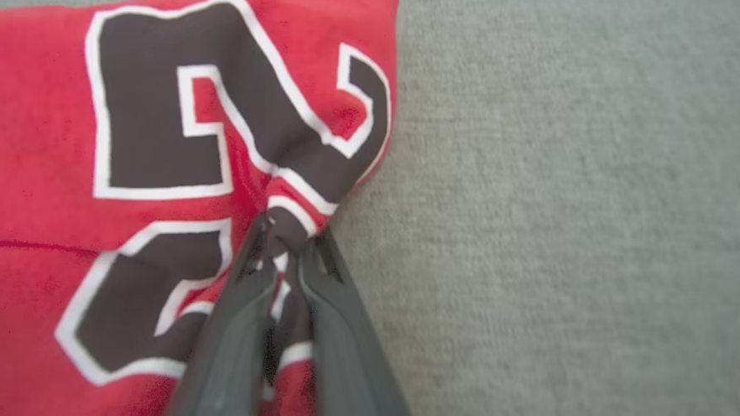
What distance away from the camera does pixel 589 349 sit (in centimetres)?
9.4

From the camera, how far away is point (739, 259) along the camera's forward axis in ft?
0.34

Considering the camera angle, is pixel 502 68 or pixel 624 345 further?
pixel 502 68

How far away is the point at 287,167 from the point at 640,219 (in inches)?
3.32

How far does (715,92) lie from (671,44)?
19mm

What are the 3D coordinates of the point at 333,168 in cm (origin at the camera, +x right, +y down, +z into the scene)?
(-0.8, -0.9, 9.3)

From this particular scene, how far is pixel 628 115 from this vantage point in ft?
0.39

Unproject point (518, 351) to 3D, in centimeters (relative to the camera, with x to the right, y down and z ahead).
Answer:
(3.1, 3.1, 9.3)

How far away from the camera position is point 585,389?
90 mm

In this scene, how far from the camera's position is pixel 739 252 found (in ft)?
0.34

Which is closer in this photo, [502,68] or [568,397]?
[568,397]

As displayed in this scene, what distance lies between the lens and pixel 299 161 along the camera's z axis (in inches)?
3.62

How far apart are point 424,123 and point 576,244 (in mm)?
48

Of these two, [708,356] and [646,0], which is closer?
[708,356]

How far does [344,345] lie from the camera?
0.223 ft

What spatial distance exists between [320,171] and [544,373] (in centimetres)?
6.4

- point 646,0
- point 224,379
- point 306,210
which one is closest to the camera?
point 224,379

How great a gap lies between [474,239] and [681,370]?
4.9 cm

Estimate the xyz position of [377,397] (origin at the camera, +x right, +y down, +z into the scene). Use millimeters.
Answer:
(1, 28, 62)

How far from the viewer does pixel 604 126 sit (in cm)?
11.8

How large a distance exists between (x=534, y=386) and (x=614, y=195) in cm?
5.1

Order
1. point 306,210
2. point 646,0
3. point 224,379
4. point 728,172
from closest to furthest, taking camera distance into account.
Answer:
point 224,379 → point 306,210 → point 728,172 → point 646,0

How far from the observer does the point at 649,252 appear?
10.3 cm
